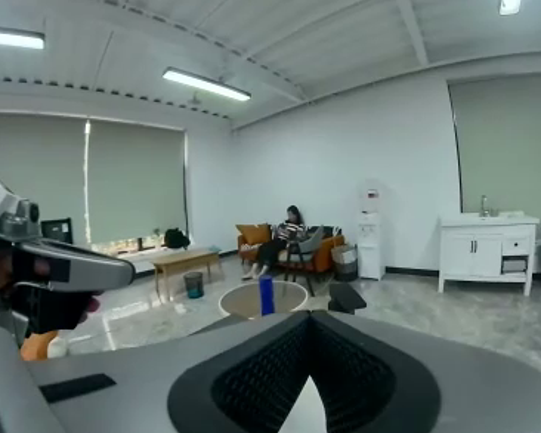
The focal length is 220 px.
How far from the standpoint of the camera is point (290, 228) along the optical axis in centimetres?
343.5

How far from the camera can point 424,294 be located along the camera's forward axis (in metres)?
1.906

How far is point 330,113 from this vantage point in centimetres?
308.0

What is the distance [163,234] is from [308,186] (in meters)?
2.603

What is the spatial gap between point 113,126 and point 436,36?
4554 millimetres

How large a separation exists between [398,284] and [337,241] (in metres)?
0.990

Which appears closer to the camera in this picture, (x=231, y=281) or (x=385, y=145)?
(x=385, y=145)

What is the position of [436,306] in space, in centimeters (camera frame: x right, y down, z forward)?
(149.8, 87.5, 164.6)

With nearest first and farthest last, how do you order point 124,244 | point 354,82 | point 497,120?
point 497,120 → point 354,82 → point 124,244

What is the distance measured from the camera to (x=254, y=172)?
4.244 meters

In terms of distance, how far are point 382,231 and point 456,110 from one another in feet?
6.056

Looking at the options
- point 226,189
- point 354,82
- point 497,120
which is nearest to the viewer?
point 497,120

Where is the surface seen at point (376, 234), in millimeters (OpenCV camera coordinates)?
(1263, 229, 2491)

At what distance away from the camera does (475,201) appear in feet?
6.345

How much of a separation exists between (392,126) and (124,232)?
4.276m

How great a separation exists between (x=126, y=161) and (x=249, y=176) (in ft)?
7.105

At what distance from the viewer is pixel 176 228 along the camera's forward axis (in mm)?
3931

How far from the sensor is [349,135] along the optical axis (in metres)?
2.909

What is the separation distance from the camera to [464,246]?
1684 millimetres

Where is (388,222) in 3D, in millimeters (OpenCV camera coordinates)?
(1526, 94, 2656)

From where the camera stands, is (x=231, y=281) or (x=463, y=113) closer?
(x=463, y=113)

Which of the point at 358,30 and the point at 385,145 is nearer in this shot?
the point at 358,30

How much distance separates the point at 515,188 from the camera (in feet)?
5.209
